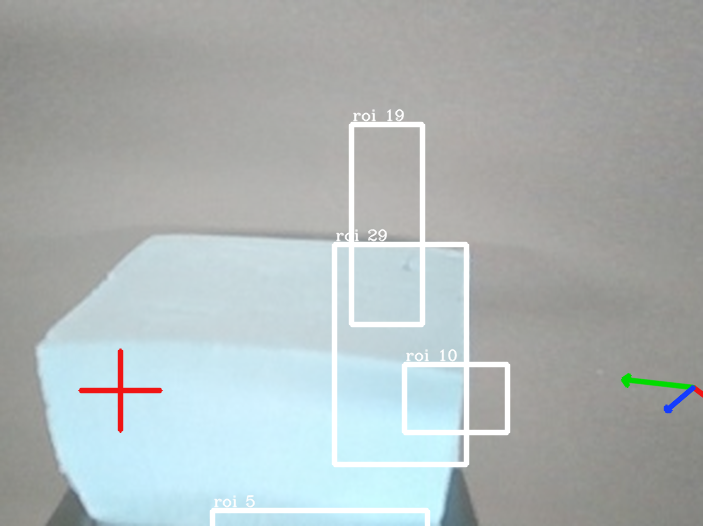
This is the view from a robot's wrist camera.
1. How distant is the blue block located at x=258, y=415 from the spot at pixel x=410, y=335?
Close to 2.6 cm.
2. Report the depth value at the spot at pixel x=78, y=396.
About 12.9 cm from the camera.
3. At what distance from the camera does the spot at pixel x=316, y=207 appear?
The depth is 19.7 cm.
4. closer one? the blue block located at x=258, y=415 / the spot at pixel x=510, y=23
The blue block located at x=258, y=415 is closer.
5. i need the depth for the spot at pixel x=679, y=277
The camera is 20.6 cm from the spot at pixel x=679, y=277.
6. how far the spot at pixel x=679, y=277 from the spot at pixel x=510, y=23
Close to 6.8 cm.
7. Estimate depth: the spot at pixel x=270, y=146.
I'd estimate 19.1 cm.
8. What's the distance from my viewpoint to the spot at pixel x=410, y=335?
The camera is 14.0 cm from the spot at pixel x=410, y=335.
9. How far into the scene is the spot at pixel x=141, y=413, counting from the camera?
13.0 cm.
